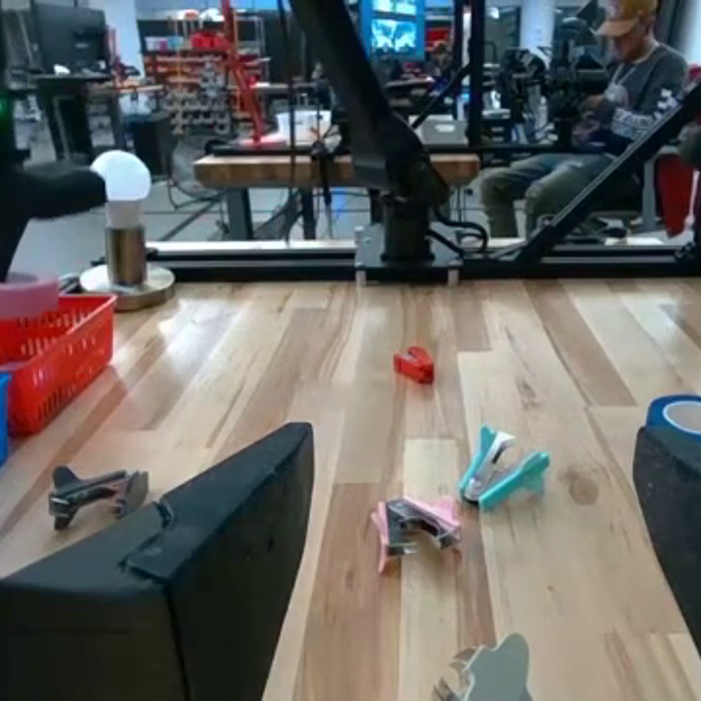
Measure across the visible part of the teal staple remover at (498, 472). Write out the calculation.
Real span ≈ 4.7 cm
Edges: (472, 462), (543, 490)
Span in pixels = √((543 - 472)² + (490 - 462)²) = 76 px
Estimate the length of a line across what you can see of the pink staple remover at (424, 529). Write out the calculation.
Real span ≈ 4.4 cm
Edges: (379, 536), (460, 524)
Span in pixels = √((460 - 379)² + (536 - 524)²) = 82 px
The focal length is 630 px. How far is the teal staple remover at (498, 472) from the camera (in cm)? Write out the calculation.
Distance = focal length × real span / span in pixels = 630 × 4.7 / 76 = 39.0 cm
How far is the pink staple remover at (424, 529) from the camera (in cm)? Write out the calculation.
Distance = focal length × real span / span in pixels = 630 × 4.4 / 82 = 33.8 cm
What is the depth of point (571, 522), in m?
0.359
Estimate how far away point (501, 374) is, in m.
0.528
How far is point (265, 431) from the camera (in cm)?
45.2
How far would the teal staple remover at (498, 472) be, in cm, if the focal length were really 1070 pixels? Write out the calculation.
Distance = focal length × real span / span in pixels = 1070 × 4.7 / 76 = 66.2 cm
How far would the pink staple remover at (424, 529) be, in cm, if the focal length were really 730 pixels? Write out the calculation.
Distance = focal length × real span / span in pixels = 730 × 4.4 / 82 = 39.2 cm
